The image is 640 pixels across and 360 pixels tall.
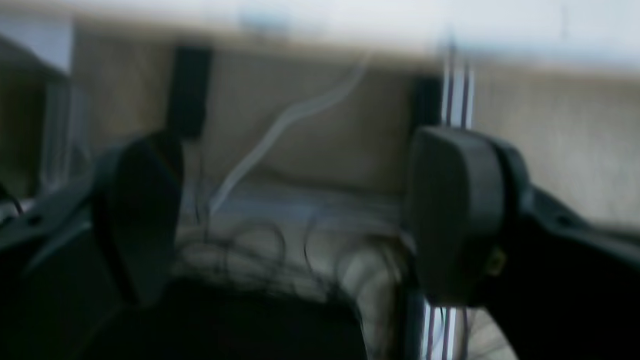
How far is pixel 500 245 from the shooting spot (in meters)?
0.079

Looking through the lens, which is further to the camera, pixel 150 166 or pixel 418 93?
pixel 418 93

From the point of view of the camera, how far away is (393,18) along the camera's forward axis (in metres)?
0.143

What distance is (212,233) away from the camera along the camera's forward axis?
0.915m

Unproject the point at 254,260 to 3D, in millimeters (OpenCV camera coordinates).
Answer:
(-143, 176, 906)

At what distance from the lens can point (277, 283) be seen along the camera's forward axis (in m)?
0.900

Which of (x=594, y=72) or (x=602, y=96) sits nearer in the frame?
(x=594, y=72)

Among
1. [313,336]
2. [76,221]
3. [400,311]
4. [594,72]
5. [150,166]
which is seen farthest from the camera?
[400,311]

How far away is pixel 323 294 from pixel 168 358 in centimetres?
44.3

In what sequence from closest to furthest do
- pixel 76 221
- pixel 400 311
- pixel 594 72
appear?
pixel 76 221 < pixel 594 72 < pixel 400 311

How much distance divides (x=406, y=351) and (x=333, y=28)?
2.668ft

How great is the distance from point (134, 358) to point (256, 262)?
1.419 ft

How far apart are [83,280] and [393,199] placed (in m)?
0.847

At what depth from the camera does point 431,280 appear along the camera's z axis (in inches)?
3.60

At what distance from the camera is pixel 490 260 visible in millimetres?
80

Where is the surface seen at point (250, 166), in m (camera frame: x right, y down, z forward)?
(-0.154, -0.030, 0.921)

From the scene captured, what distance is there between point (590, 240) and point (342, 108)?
34.19 inches

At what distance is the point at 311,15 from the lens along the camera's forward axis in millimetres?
143

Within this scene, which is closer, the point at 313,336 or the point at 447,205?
the point at 447,205

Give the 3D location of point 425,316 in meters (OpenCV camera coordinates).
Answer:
(0.210, 0.272, 0.840)

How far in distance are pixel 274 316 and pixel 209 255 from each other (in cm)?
26.5

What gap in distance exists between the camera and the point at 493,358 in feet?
2.788

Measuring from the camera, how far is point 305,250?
0.902 m
